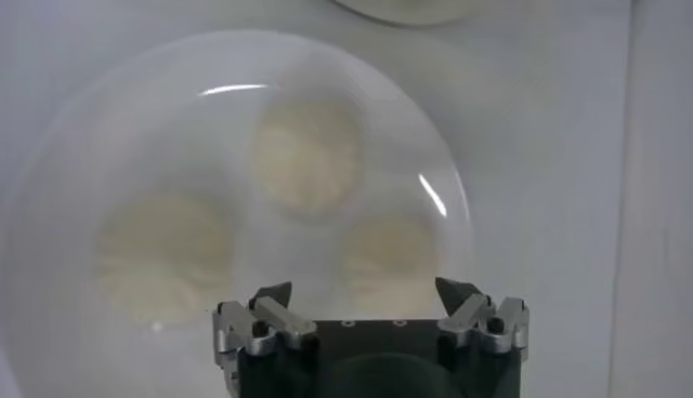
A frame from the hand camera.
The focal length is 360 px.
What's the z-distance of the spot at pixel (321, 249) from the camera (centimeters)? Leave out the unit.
27.1
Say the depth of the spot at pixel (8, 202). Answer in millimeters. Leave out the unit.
214
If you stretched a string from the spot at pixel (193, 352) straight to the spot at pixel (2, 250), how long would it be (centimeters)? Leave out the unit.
12.1
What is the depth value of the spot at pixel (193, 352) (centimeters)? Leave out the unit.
23.9
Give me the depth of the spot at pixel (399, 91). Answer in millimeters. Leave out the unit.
270
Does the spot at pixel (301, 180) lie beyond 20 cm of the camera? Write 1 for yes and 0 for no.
1
